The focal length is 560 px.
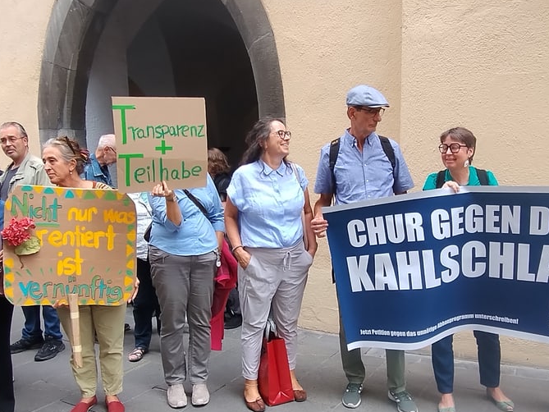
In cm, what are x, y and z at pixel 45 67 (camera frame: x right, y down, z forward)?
(-271, -163, 691)

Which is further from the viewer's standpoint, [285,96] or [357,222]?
[285,96]

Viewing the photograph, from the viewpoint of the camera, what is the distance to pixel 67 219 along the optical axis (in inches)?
133

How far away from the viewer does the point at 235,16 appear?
5.35 m

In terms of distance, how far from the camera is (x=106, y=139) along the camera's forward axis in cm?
506

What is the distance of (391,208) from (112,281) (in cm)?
172

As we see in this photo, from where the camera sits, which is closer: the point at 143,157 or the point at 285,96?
the point at 143,157

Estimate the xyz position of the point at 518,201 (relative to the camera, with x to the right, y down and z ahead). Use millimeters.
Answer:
(1350, -25, 3040)

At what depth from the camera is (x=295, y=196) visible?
3447 millimetres

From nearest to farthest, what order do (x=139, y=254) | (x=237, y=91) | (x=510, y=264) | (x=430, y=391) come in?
(x=510, y=264) < (x=430, y=391) < (x=139, y=254) < (x=237, y=91)

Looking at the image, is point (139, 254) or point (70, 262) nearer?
point (70, 262)

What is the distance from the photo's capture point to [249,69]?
11.7 meters

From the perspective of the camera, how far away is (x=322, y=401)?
3579mm

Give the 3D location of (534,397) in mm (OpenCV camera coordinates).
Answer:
(1692, 1245, 3492)

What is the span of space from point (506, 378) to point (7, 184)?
4.04 m

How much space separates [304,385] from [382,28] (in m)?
2.86

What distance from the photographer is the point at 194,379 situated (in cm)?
370

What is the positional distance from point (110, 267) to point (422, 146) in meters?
2.46

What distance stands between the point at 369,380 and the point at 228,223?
1.55 metres

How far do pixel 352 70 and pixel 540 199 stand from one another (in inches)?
86.0

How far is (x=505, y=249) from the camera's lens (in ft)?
10.2

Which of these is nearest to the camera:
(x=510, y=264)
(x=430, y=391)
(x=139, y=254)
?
(x=510, y=264)

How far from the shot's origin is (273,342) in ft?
11.7
